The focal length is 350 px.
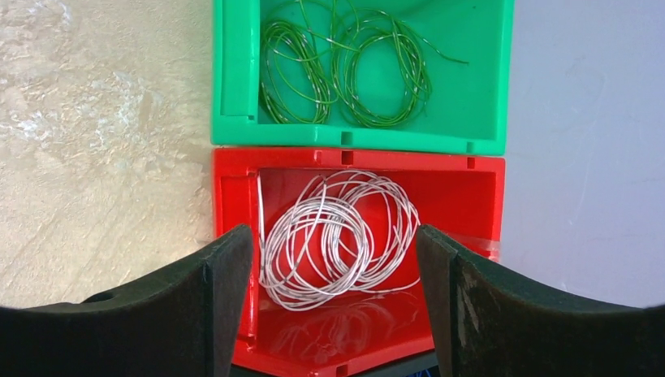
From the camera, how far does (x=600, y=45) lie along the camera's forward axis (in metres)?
0.28

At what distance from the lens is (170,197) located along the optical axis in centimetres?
21.2

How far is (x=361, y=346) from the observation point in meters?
0.20

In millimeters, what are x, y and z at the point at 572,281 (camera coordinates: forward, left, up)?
(274, -191, -74)

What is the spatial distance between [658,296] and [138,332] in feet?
0.99

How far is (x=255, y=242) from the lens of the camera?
0.625ft

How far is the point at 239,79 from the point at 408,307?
19.4 cm

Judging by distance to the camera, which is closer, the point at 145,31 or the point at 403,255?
the point at 145,31

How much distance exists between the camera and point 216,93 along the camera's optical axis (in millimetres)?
192

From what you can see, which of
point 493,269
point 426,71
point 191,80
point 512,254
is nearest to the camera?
point 493,269

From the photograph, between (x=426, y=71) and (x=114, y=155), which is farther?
(x=426, y=71)

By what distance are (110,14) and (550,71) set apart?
0.33 m

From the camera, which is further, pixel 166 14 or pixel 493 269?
pixel 166 14

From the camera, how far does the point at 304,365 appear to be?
181 mm

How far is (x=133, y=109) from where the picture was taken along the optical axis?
0.658 feet

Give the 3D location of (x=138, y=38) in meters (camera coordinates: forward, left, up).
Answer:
(0.200, 0.109, 0.084)

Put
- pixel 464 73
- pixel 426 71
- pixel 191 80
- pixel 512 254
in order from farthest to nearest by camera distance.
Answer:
pixel 512 254, pixel 426 71, pixel 464 73, pixel 191 80

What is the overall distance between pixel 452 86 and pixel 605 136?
4.95 inches

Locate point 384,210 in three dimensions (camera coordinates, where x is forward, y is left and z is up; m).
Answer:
(0.280, -0.041, -0.017)

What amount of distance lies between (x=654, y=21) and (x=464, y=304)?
0.950 ft

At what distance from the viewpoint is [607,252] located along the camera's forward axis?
25.5cm

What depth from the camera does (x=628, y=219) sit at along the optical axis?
0.25 meters

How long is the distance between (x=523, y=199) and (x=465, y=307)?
264 millimetres
